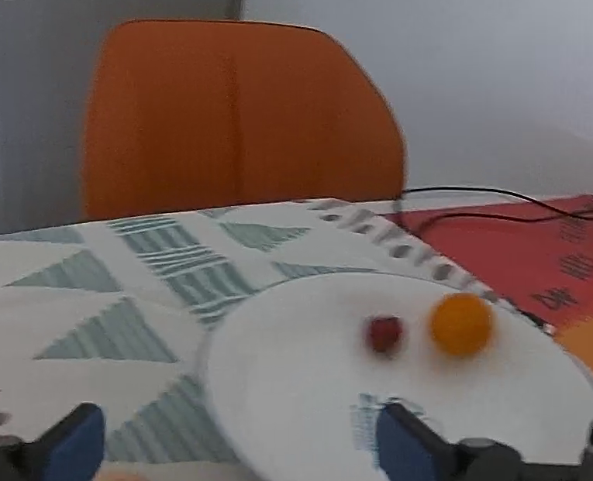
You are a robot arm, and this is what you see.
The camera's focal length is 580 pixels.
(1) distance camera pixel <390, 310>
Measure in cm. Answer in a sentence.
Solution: Pixel <390, 310> appears at a camera distance of 34 centimeters.
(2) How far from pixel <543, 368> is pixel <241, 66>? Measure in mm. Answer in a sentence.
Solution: The straight-line distance between pixel <241, 66> and pixel <543, 368> is 612 millimeters.
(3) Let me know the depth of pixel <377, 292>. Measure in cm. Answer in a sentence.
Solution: Seen from the camera, pixel <377, 292> lies at a depth of 34 centimeters.
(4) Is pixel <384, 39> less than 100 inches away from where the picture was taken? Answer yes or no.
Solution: yes
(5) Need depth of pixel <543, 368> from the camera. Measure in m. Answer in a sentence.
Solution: The distance from the camera to pixel <543, 368> is 0.30 meters.
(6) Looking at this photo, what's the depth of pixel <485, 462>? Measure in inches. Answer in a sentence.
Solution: Measured from the camera, pixel <485, 462> is 4 inches away.
